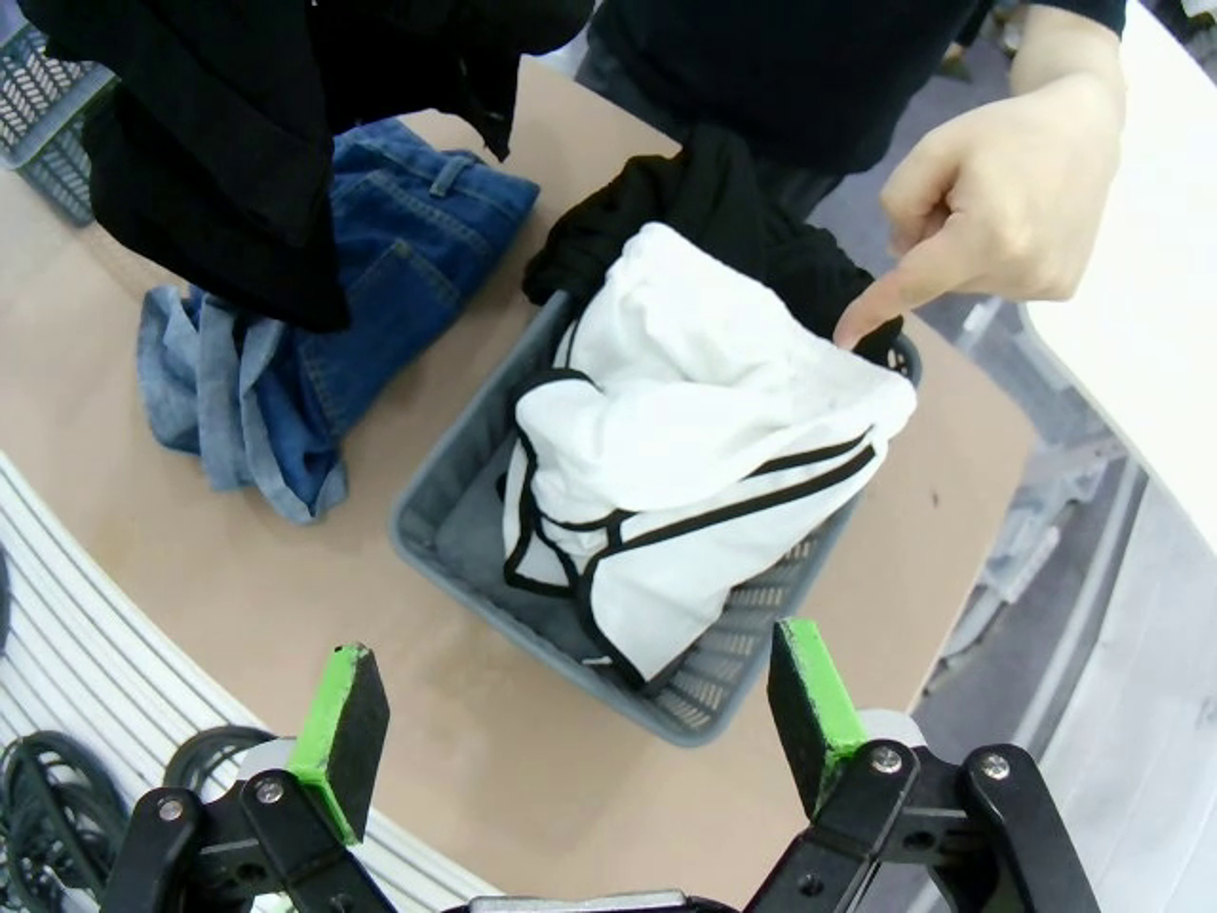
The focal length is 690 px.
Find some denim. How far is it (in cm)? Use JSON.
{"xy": [255, 394], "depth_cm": 41.6}
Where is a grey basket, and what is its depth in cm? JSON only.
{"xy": [459, 546], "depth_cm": 48.3}
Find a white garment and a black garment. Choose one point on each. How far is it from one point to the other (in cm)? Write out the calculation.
White garment: pixel (695, 432), depth ≈ 37.9 cm
Black garment: pixel (809, 77), depth ≈ 58.5 cm
Offset in the image plane ≈ 39.7 cm
Depth offset = 58.5 - 37.9 = 20.6 cm
Total distance = √(offset in the image plane² + depth offset²) = √(39.7² + 20.6²) = 44.7 cm
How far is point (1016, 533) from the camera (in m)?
1.48
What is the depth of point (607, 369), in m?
0.42
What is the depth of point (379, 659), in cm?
46.3
